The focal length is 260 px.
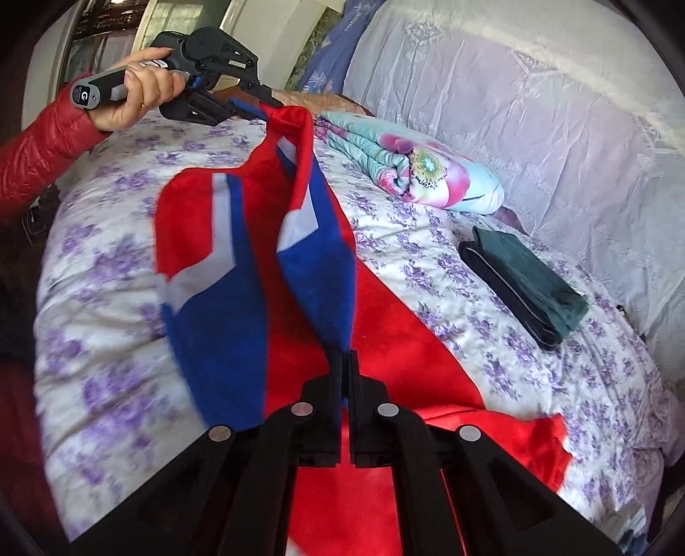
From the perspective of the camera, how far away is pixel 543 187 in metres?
0.552

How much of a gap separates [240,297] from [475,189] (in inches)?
23.52

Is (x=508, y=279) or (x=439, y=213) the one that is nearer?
(x=508, y=279)

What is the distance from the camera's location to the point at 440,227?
0.482 m

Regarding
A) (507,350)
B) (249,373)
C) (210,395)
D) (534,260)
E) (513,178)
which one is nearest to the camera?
(210,395)

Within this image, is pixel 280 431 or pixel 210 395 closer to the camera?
pixel 280 431

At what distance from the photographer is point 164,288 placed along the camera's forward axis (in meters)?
0.166

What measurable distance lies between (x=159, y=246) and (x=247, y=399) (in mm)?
154

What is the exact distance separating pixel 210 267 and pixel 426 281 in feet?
0.832

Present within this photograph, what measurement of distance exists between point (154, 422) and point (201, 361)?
0.052 metres

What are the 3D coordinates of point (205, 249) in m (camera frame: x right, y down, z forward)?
(-0.122, -0.037, 0.208)

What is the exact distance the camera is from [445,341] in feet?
0.842

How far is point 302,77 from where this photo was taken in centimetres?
120.7

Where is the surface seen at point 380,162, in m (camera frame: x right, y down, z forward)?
(0.076, -0.273, 0.504)

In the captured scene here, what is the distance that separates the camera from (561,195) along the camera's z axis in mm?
512

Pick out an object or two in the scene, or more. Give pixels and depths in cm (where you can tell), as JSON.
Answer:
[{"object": "rolled turquoise floral quilt", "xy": [411, 172], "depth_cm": 44.9}, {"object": "folded dark green garment", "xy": [523, 282], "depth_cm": 36.4}, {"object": "red quilted sleeve", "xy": [37, 142]}]

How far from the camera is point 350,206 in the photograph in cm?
37.2

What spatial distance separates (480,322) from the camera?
311 mm
